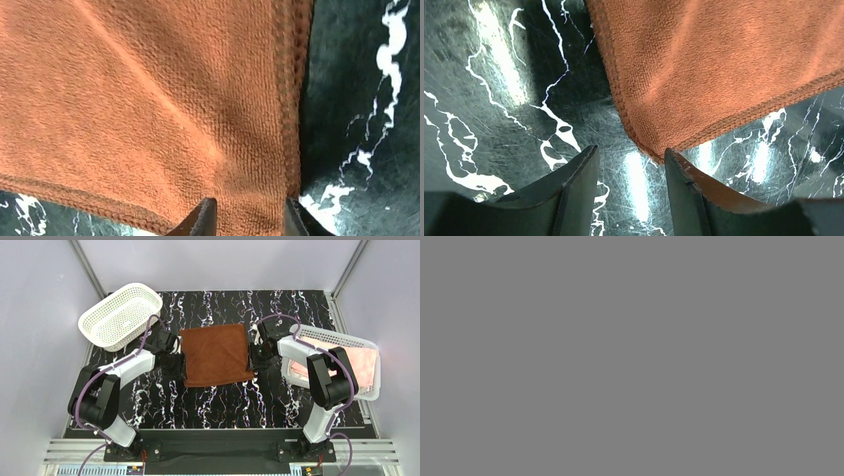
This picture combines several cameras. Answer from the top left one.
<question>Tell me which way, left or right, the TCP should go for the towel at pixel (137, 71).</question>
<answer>Left</answer>
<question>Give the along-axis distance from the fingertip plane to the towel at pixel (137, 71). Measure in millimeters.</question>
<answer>35 millimeters</answer>
